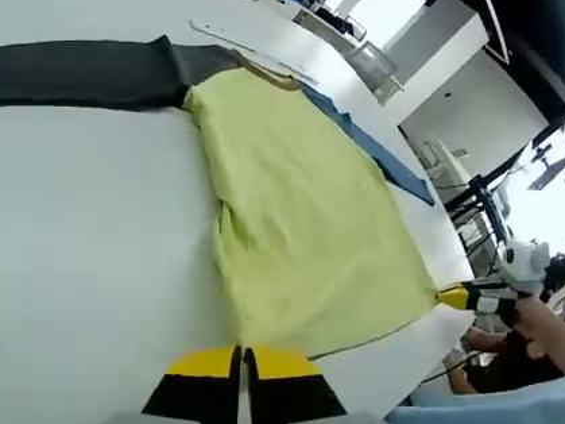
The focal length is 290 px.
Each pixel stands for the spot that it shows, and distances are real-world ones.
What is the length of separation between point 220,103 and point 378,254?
0.250m

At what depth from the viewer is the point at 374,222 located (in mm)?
363

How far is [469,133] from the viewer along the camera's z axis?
3.962m

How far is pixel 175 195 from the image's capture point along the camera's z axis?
196 millimetres

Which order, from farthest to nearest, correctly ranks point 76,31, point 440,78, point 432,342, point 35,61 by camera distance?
1. point 440,78
2. point 432,342
3. point 76,31
4. point 35,61

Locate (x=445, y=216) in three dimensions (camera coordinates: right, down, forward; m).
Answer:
(0.463, 0.007, 0.709)

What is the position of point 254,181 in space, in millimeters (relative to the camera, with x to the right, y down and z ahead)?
(-25, -27, 252)

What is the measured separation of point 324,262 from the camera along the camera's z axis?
254 millimetres

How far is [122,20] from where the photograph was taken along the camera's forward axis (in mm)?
287

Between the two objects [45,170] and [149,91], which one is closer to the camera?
[45,170]

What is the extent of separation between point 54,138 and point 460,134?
17.346 ft

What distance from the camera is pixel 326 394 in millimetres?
74

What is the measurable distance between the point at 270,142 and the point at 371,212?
0.167 meters

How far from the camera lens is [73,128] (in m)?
0.165

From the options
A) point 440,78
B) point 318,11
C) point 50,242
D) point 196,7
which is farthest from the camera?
point 440,78

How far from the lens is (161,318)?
0.143 metres

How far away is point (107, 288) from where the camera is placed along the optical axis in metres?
0.131

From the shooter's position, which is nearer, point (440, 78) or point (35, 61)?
point (35, 61)

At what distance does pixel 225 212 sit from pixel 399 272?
25.0cm

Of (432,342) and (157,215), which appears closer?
(157,215)

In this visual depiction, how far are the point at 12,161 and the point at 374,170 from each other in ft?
1.521

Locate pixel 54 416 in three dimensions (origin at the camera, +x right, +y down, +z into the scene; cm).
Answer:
(-10.4, 9.8, 7.5)

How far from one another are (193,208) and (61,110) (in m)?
0.140
